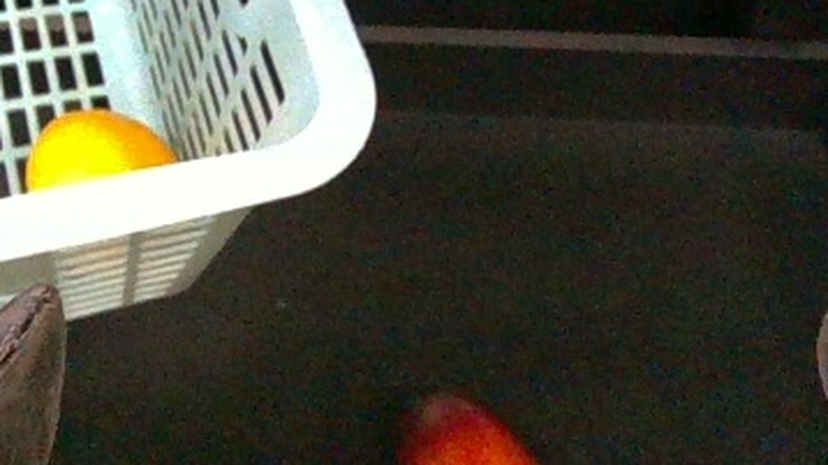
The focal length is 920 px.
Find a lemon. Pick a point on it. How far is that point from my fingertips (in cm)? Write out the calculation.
Where the fingertips would meet: pixel (438, 322), depth ~ 10.0 cm
Lemon: pixel (84, 144), depth ~ 39.3 cm
Forward = object depth - fingertip depth = 39.3 - 10.0 = 29.3 cm
Right of the fingertips ~ -12.8 cm
Down from the fingertips ~ -1.0 cm
Total distance = sqrt(forward**2 + right**2 + down**2) = sqrt(29.3**2 + (-12.8)**2 + (-1.0)**2) = 32.0 cm
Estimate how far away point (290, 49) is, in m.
0.305
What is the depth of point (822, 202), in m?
0.715
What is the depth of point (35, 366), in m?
0.090
